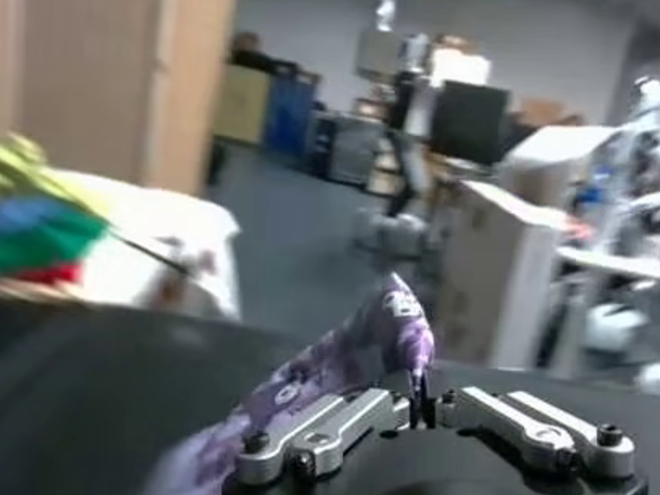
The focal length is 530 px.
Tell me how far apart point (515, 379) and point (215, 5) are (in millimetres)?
2117

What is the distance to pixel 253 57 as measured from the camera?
735.3 centimetres

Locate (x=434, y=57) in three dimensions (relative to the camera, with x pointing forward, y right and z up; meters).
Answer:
(6.721, 1.348, 2.435)

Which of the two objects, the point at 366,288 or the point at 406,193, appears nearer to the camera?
the point at 366,288

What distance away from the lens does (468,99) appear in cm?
216.7

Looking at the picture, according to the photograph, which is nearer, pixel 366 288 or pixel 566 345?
pixel 566 345

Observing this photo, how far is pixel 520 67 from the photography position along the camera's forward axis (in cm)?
653.6

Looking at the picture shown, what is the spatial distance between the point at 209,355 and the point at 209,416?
10.8 centimetres

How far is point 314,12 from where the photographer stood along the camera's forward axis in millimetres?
7035

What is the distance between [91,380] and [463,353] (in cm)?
132.6

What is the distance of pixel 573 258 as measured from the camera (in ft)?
4.602

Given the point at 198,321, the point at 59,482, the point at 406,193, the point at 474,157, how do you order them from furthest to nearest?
the point at 406,193, the point at 474,157, the point at 198,321, the point at 59,482

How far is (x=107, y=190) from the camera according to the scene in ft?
3.719

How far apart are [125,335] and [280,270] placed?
100.76 inches

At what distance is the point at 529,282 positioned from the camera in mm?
1362

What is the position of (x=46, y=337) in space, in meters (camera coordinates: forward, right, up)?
(0.579, -0.288, -0.092)

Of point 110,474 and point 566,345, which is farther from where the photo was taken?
point 566,345

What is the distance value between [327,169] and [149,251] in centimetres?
562.2

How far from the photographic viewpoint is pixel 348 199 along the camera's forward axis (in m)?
5.411

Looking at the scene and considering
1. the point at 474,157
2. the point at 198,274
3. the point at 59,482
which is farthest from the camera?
the point at 474,157

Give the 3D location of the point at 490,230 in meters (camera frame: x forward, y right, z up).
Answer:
(1.564, 0.488, 0.051)

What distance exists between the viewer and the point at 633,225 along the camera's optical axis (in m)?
2.636

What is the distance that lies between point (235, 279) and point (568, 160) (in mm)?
1802
